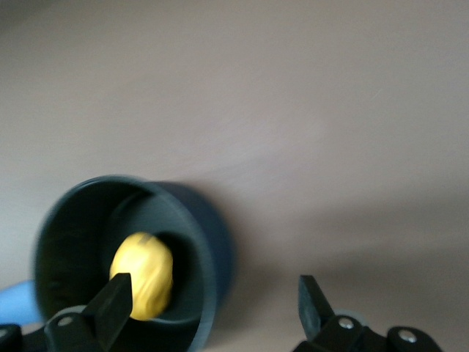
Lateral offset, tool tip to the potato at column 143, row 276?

I'd say 3 in to the left.

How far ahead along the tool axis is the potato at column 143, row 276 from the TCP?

The potato at column 143, row 276 is 4 in ahead.

